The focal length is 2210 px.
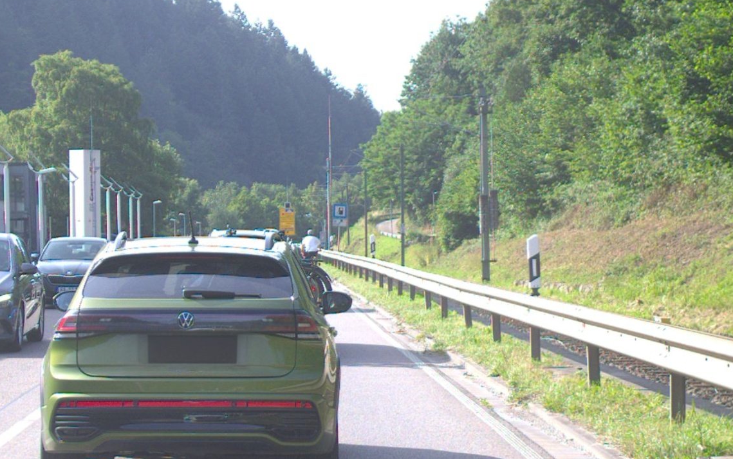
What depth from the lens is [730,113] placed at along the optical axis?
203 feet

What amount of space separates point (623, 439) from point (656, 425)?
416 mm

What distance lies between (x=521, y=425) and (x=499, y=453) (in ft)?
7.58

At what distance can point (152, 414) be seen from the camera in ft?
38.2

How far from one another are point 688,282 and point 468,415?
3902cm

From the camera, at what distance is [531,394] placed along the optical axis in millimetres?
19911

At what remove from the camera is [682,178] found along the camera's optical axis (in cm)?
7833

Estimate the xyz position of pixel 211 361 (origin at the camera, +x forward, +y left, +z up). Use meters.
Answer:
(11.71, 0.83, -0.70)

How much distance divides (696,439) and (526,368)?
8.43m

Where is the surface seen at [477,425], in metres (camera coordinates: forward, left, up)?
(17.83, -0.90, -1.57)

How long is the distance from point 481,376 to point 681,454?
10.3m

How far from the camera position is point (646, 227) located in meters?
75.6

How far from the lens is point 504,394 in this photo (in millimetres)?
21104

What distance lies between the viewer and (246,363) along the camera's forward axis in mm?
11819

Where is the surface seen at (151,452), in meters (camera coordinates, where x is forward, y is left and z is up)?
(11.66, 1.14, -1.18)

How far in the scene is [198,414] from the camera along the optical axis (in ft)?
38.1

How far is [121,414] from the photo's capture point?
1163 centimetres

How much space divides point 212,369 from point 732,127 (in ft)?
167
